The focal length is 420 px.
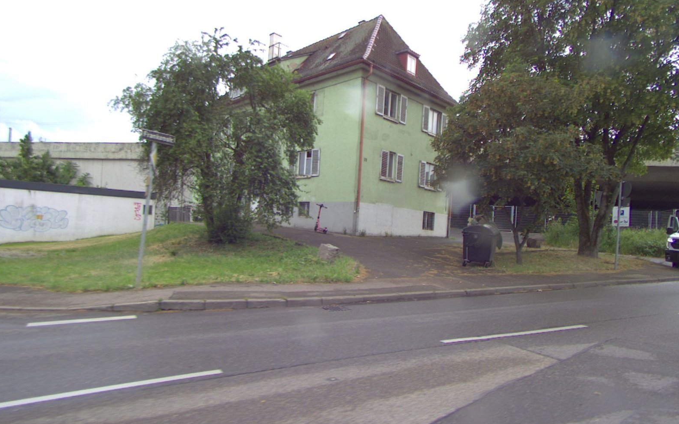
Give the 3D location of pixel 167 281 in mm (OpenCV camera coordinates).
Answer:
(-3728, 1451, 8976)

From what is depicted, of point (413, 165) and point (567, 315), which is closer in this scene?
point (567, 315)

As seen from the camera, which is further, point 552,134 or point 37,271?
point 552,134

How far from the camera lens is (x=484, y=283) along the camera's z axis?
36.5ft

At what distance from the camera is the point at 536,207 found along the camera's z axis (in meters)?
16.1

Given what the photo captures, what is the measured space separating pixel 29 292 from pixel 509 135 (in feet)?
41.0

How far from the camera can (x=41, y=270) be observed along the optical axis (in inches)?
397

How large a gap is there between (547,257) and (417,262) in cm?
643

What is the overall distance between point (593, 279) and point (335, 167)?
1136 centimetres

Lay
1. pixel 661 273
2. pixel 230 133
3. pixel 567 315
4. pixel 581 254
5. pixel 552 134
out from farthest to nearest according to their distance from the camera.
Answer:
pixel 581 254
pixel 661 273
pixel 230 133
pixel 552 134
pixel 567 315

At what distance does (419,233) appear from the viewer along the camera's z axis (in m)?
23.2

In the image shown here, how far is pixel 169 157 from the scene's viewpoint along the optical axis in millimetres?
12883

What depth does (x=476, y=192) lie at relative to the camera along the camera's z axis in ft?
55.6

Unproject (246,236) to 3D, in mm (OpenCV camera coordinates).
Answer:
(-3560, 898, 15982)

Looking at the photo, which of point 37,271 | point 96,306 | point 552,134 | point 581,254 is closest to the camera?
point 96,306

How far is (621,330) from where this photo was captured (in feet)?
22.2

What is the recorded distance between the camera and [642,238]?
82.4ft

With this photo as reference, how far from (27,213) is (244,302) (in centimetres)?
2230

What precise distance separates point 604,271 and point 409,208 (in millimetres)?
9734

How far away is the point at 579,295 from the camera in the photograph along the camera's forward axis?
10547 millimetres

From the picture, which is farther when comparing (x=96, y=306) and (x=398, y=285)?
(x=398, y=285)

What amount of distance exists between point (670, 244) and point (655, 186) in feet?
104

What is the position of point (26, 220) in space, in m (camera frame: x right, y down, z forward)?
(-17.85, 0.44, 23.37)
